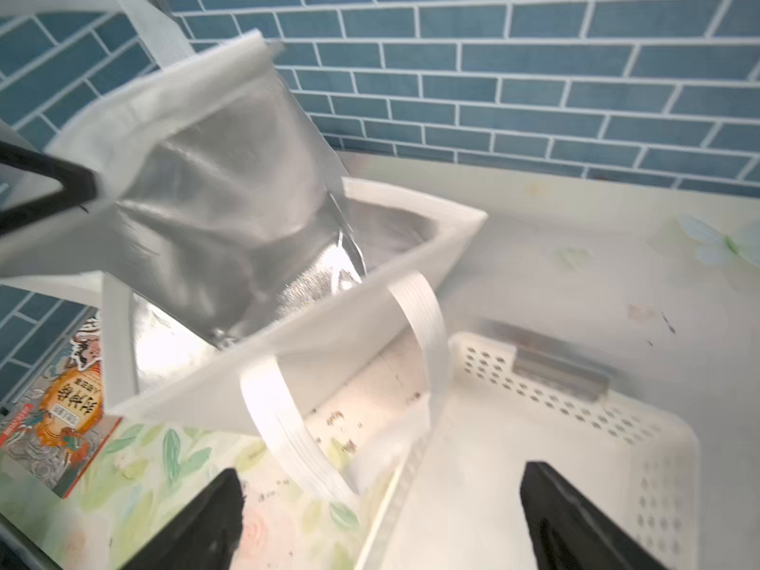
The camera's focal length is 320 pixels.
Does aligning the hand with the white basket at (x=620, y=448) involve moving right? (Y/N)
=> Y
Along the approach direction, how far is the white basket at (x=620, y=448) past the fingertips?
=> 17.0 cm.
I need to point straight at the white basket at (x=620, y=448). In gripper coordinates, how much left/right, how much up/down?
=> 25.0 cm right, 19.1 cm down.
